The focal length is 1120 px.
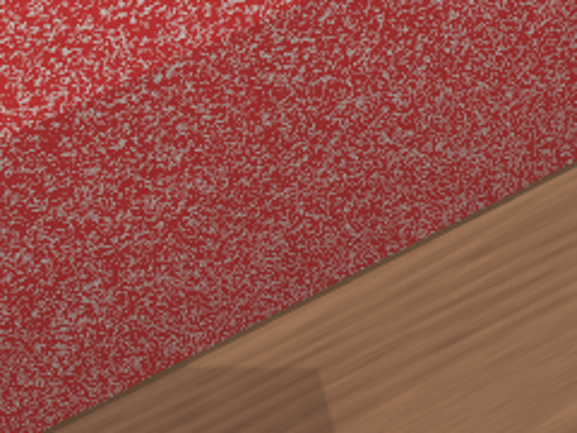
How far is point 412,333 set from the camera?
8.29 inches

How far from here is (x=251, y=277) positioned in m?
0.956

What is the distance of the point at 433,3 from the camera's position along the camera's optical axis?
751 mm

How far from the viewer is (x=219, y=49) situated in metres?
0.664

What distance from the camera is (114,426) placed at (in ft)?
0.659

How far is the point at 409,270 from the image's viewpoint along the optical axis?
0.712ft

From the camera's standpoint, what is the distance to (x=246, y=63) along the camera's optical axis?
0.691 meters

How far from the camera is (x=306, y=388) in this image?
20.5 cm

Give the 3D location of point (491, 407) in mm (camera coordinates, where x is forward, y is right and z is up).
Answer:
(204, 36, -34)

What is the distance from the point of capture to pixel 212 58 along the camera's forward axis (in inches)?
26.28
